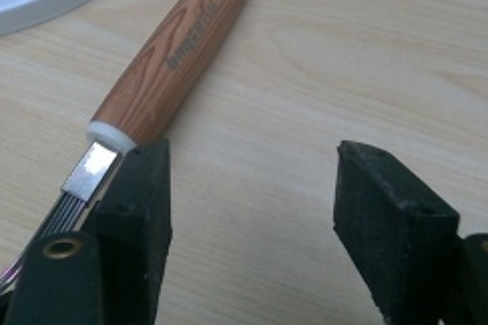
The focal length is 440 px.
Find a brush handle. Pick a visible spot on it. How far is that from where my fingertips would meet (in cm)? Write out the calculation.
Where the fingertips would meet: at (250, 171), depth ≈ 11.2 cm
Brush handle: at (141, 103), depth ≈ 15.0 cm
Ahead = object depth - fingertip depth = 15.0 - 11.2 = 3.8 cm
Right of the fingertips ≈ -3.4 cm
Down from the fingertips ≈ -2.1 cm
Total distance = √(ahead² + right² + down²) = √(3.8² + (-3.4)² + (-2.1)²) = 5.5 cm
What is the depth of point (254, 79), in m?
0.178
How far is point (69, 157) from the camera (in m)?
0.164
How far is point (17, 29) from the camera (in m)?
0.196
